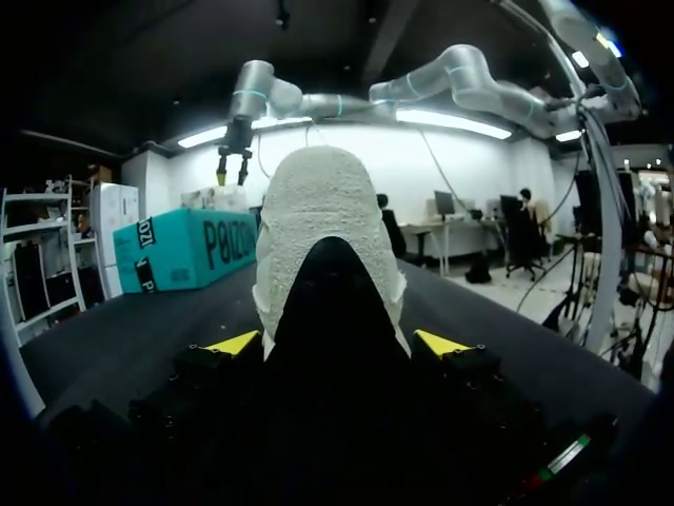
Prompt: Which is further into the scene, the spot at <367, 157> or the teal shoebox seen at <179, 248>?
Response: The spot at <367, 157>.

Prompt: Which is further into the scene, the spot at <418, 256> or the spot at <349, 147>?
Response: The spot at <349, 147>.

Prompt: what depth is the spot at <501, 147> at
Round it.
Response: 3.4 m.

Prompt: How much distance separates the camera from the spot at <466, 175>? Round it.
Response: 3.3 m.

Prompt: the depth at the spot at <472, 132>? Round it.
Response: 3.3 m.

